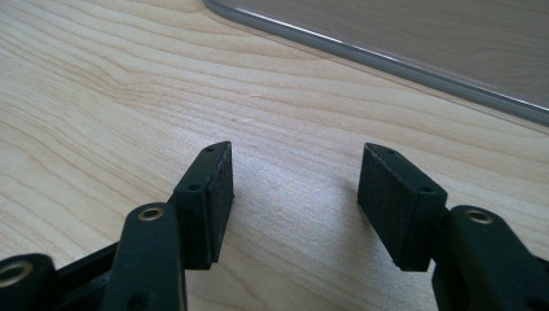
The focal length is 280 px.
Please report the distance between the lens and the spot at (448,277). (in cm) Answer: About 6.3 cm
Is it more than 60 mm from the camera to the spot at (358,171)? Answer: Yes
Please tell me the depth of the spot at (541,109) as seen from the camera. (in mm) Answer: About 126 mm
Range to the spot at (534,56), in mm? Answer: About 144 mm
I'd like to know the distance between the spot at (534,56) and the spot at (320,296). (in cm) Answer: About 16.2 cm
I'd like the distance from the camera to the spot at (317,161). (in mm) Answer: About 115 mm
